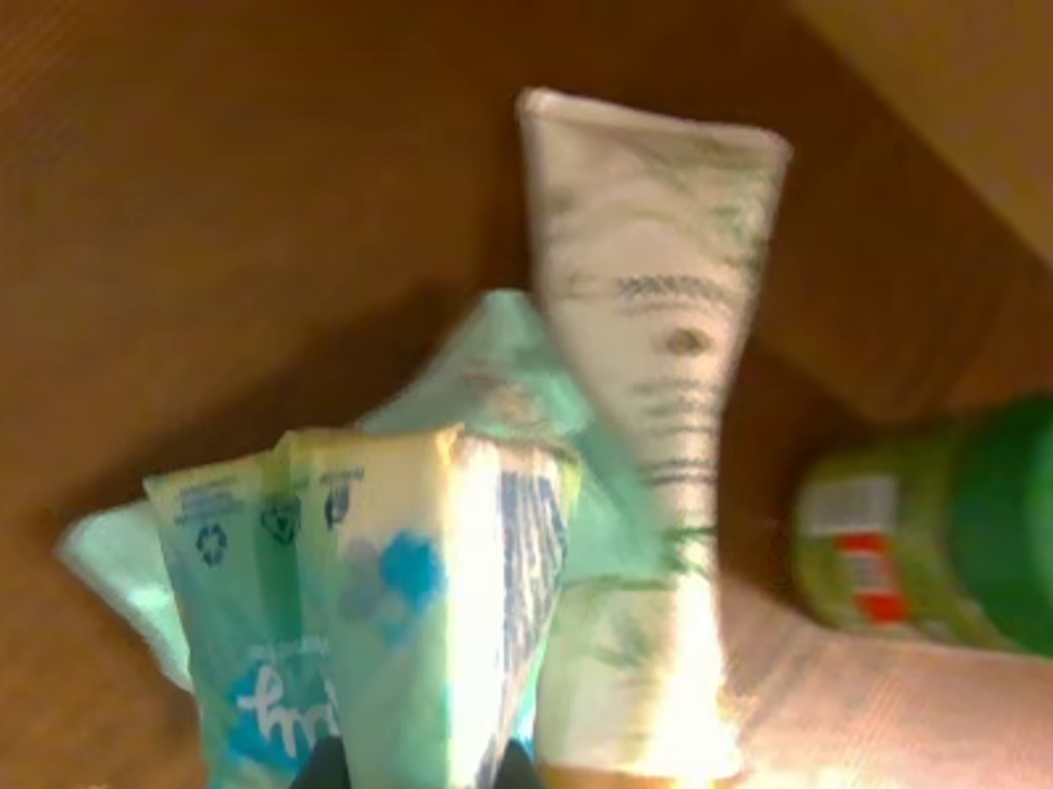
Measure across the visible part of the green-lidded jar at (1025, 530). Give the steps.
True size: about 6.0 cm
Endpoints: (1025, 399), (1025, 653)
Size in the image = 653 - 399 = 254 px
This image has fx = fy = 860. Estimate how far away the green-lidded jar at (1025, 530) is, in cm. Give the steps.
Depth = focal length * true size / size in the image = 860 * 6.0 / 254 = 20.3 cm
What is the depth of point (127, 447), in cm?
21.8
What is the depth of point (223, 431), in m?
0.225
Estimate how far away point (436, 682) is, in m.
0.077
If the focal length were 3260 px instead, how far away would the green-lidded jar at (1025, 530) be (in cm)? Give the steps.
Depth = focal length * true size / size in the image = 3260 * 6.0 / 254 = 77.0 cm
